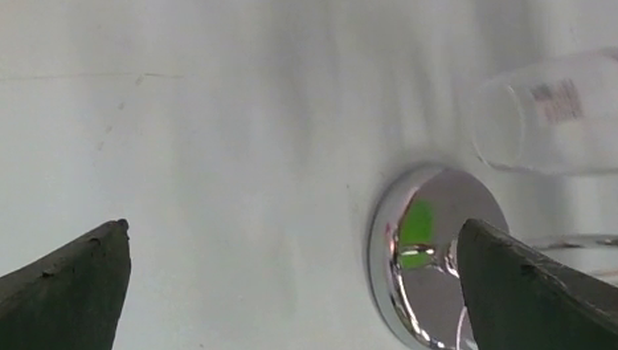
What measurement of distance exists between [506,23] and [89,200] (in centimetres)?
42.4

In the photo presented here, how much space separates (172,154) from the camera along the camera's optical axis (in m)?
0.334

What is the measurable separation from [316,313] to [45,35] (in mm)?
236

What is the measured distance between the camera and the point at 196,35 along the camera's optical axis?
0.353 metres

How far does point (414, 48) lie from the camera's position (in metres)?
0.467

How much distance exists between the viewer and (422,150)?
1.501ft

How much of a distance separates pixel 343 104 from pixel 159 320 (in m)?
0.197

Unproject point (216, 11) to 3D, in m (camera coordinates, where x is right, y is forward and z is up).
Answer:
(-0.060, 0.363, 0.106)

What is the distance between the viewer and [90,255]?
0.120 m

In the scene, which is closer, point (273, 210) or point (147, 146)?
point (147, 146)

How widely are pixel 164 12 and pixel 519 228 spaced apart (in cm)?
35.9

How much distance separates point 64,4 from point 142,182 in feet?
0.350

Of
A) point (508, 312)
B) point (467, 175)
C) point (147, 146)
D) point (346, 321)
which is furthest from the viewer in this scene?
point (467, 175)

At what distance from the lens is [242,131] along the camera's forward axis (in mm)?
363

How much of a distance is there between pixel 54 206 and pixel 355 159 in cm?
20.8

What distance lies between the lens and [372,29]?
44.2cm

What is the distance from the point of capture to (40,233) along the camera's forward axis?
0.287 m

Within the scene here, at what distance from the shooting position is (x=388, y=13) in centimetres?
45.5

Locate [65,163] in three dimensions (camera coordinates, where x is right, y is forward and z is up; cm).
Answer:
(-12.9, 29.9, 0.6)

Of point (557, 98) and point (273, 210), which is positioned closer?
point (557, 98)

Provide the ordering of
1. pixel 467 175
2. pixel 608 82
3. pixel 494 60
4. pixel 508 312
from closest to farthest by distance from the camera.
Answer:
pixel 508 312, pixel 608 82, pixel 467 175, pixel 494 60

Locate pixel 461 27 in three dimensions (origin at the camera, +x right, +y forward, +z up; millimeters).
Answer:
(135, 507, 132)

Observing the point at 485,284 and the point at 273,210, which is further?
the point at 273,210
